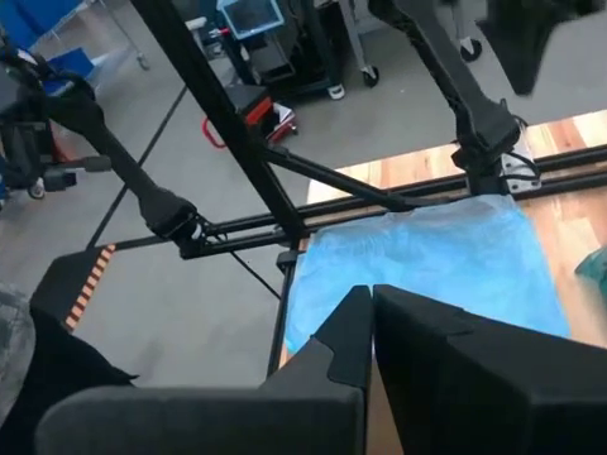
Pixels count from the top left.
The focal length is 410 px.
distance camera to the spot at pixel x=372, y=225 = 71.7 cm
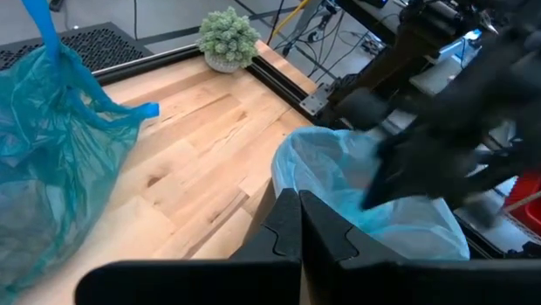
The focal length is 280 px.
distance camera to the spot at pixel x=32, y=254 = 29.9 cm
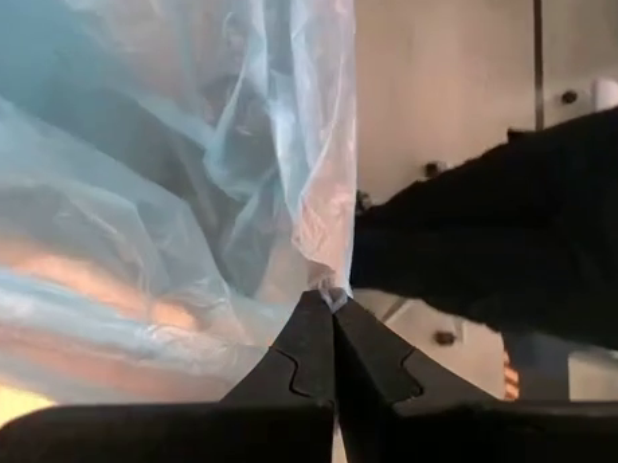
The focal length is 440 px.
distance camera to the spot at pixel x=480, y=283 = 78.8 cm
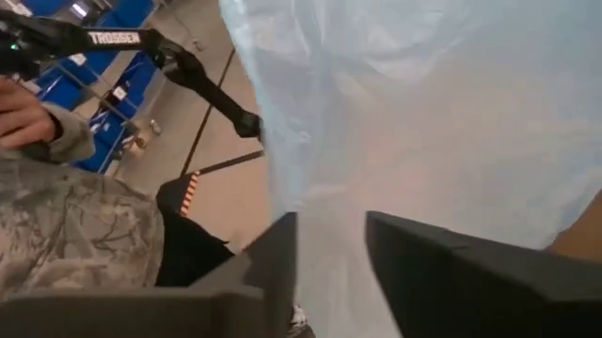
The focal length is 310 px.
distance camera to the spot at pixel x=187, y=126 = 330.7 cm
